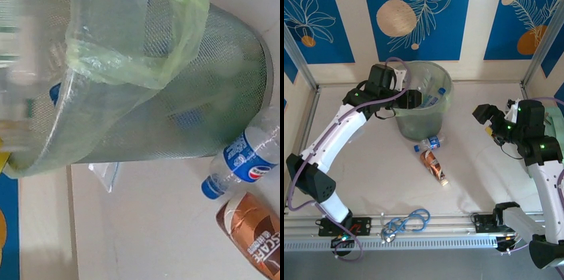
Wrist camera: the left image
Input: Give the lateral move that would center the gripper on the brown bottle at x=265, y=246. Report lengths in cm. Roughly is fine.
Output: right: 12
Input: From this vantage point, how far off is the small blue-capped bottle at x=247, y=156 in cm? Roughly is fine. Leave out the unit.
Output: 36
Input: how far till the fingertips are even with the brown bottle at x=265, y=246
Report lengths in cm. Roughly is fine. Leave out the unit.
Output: 18
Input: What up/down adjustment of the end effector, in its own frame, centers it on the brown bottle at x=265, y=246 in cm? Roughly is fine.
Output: down: 20
